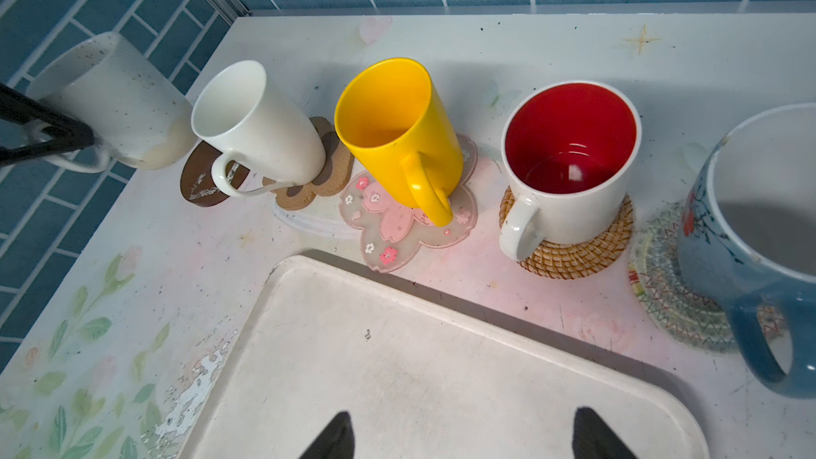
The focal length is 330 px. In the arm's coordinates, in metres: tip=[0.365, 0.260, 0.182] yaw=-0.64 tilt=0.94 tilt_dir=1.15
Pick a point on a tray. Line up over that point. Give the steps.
Tray: at (462, 398)
Spot straight below the gripper: (522, 411)
Offset right in the image: about -0.045 m
Offset up in the image: about 0.007 m
Image right, in the arm's axes = (cos(yaw), sin(yaw)) = (cos(-0.64), sin(-0.64)) = (0.802, -0.597)
Image up, in the arm's axes = (-sin(yaw), cos(yaw)) = (0.597, 0.802)
Move = offset right * image right + offset up * image up = -0.045 * (0.802, -0.597) + 0.007 * (0.597, 0.802) = (-0.032, 0.032) m
Goal = tip + move = (0.365, 0.260) + (-0.032, 0.032) = (0.333, 0.292) m
Length of the move = sqrt((-0.032)^2 + 0.032^2) = 0.045 m
Lined up already (within 0.02 m)? 0.045 >= 0.02, so no
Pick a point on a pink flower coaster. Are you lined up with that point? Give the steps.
Pink flower coaster: at (397, 227)
Spot straight below the gripper: (522, 411)
Offset right in the image: about -0.111 m
Offset up in the image: about 0.152 m
Image right, in the arm's axes = (cos(yaw), sin(yaw)) = (cos(-0.64), sin(-0.64)) = (0.802, -0.597)
Image up, in the arm's axes = (-sin(yaw), cos(yaw)) = (0.597, 0.802)
Move = offset right * image right + offset up * image up = -0.111 * (0.802, -0.597) + 0.152 * (0.597, 0.802) = (0.002, 0.188) m
Goal = tip + move = (0.365, 0.260) + (0.002, 0.188) = (0.367, 0.448) m
Length of the move = sqrt(0.002^2 + 0.188^2) = 0.188 m
Lined up (within 0.02 m)? 0.188 >= 0.02, so no
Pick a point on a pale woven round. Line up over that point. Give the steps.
Pale woven round: at (563, 262)
Spot straight below the gripper: (522, 411)
Offset right in the image: about 0.042 m
Offset up in the image: about 0.101 m
Image right, in the arm's axes = (cos(yaw), sin(yaw)) = (cos(-0.64), sin(-0.64)) = (0.802, -0.597)
Image up, in the arm's axes = (-sin(yaw), cos(yaw)) = (0.597, 0.802)
Move = offset right * image right + offset up * image up = 0.042 * (0.802, -0.597) + 0.101 * (0.597, 0.802) = (0.094, 0.056) m
Goal = tip + move = (0.365, 0.260) + (0.094, 0.056) = (0.459, 0.316) m
Length of the move = sqrt(0.094^2 + 0.056^2) = 0.109 m
Lined up already (within 0.02 m)? 0.109 >= 0.02, so no
